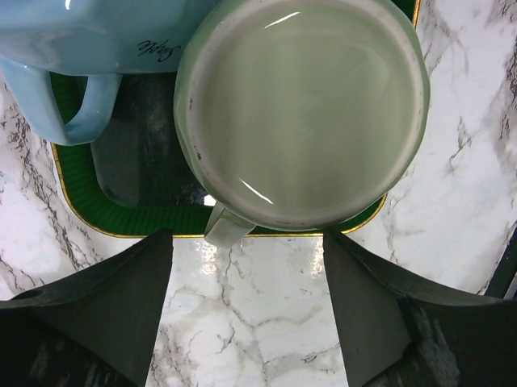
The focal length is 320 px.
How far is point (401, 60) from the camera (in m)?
0.09
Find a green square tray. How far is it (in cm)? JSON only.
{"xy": [81, 201], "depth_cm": 18.4}
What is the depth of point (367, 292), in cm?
8.9
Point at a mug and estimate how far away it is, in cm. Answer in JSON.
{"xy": [300, 113], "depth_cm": 9.5}
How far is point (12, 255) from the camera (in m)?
0.21
